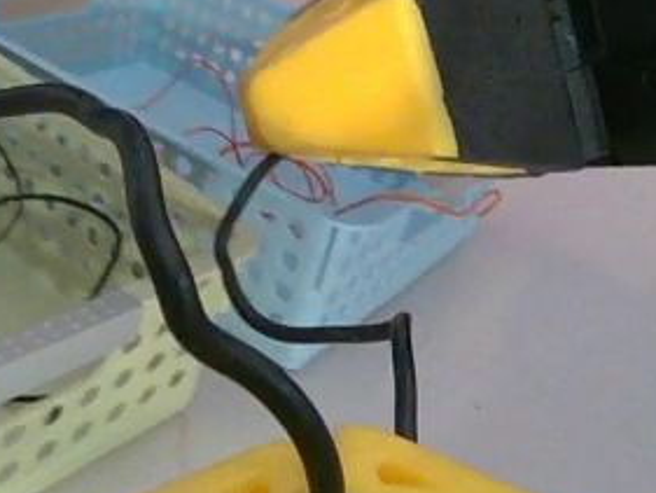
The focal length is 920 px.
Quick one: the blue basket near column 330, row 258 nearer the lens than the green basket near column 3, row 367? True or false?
False
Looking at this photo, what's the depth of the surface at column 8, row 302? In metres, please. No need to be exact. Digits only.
0.39
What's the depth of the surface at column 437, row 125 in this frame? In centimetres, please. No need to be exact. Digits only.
17
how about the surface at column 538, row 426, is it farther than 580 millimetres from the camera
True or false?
False
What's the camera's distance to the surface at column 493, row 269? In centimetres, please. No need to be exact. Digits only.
52
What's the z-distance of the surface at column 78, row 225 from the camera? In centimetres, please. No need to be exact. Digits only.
38
